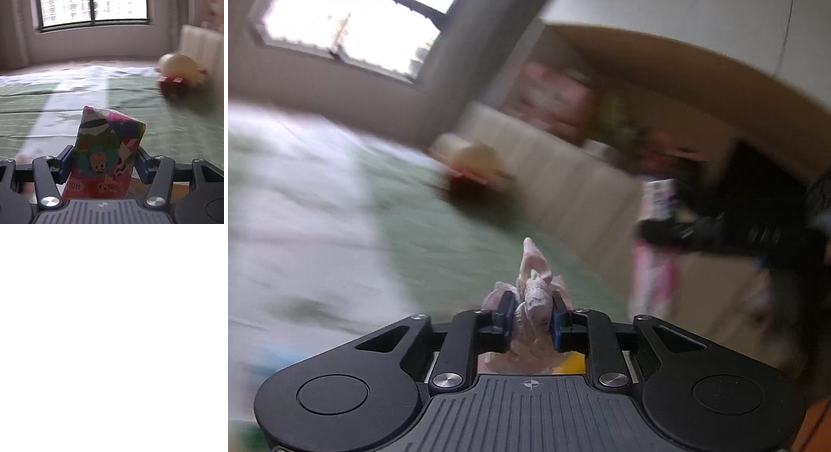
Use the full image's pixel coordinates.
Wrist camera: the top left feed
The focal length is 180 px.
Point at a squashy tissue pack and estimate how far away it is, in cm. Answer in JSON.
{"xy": [108, 156], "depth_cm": 11.6}
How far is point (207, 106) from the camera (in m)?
0.711
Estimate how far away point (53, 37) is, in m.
2.028
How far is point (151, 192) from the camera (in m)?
0.062
